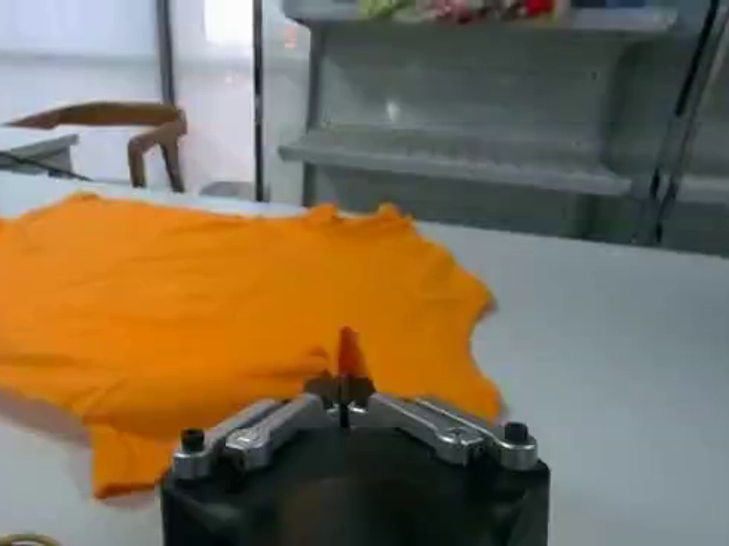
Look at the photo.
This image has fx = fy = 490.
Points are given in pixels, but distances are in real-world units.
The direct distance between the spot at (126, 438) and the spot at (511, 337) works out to 0.29 meters.
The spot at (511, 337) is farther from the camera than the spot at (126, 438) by 0.15 meters.
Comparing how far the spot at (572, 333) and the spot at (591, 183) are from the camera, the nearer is the spot at (572, 333).
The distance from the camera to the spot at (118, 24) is 1.94 meters.
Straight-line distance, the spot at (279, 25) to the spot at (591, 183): 0.88 meters.
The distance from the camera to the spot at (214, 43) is 1.89 meters.
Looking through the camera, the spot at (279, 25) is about 1.27 meters away.
